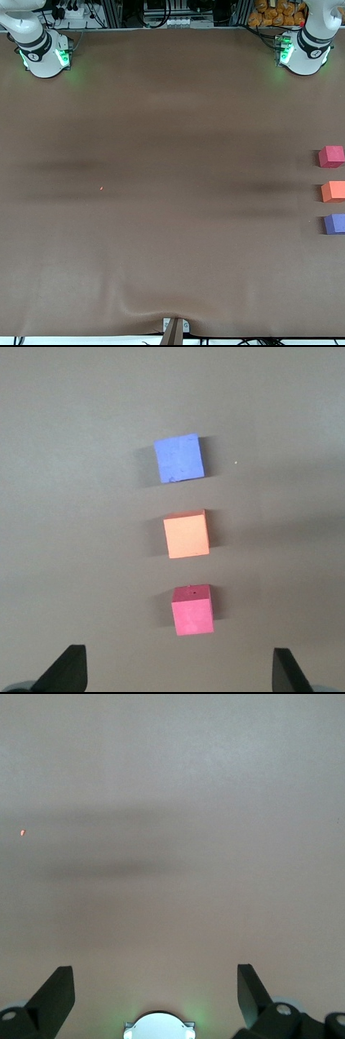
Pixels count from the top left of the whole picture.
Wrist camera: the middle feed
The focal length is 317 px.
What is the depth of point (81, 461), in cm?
49.9
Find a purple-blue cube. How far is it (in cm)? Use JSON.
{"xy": [178, 458], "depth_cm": 43.9}
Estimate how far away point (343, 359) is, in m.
0.456
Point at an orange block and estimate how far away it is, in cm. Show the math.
Pixel: (186, 536)
Opposite edges: (165, 537), (208, 531)
Size in the image = √((208 − 165)² + (537 − 531)²) = 43 px
True size ≈ 6.2 cm
Depth = focal length × true size ÷ size in the image = 317 × 6.2 ÷ 43 = 45.7 cm
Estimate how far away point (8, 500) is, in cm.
51.6
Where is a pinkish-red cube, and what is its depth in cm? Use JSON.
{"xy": [191, 609], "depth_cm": 49.8}
